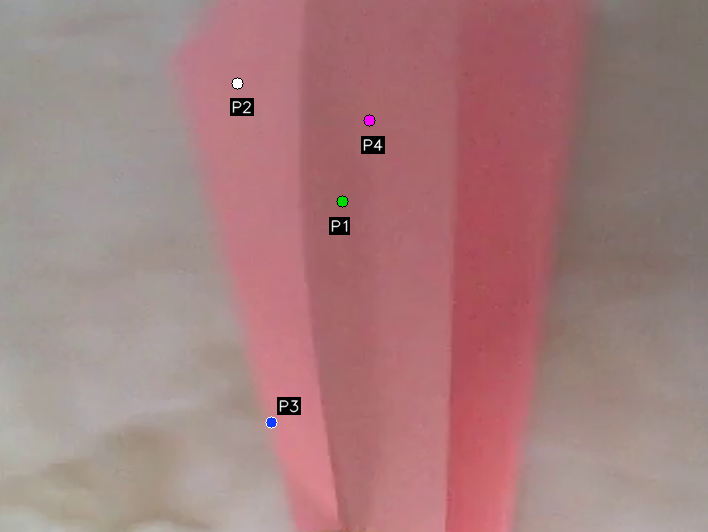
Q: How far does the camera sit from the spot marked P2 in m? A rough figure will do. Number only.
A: 0.16
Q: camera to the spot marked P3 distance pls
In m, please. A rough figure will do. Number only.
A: 0.16
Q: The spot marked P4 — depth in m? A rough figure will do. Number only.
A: 0.15
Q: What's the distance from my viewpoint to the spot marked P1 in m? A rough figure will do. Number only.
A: 0.15
